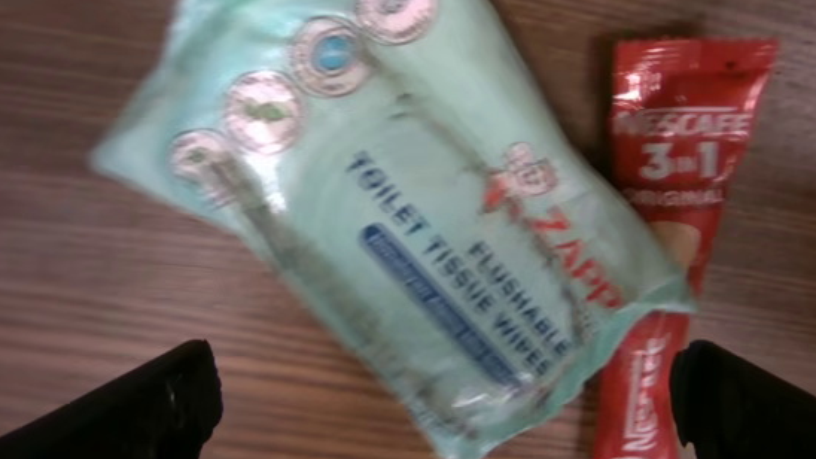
1. What lateral correction lines the TCP up with the red sachet at (687, 82)? I need it in mm. Roughly is fine. Reply in plain English.
Measured sideways from the fingers, the position of the red sachet at (687, 82) is 52 mm to the right.
2. Measure how far the red sachet at (687, 82) sits above or below the gripper's centerline in the wrist view. I need it in mm. Roughly is fine. Reply in plain English.
The vertical component of the red sachet at (687, 82)'s offset from the gripper axis, in the wrist image, is 48 mm up.
3. How much farther forward along the tool axis is the red sachet at (687, 82) than the fingertips? I need it in mm. Roughly is fine. Reply in plain English.
In the gripper's forward direction, the gap from the tips to the red sachet at (687, 82) measures 35 mm.
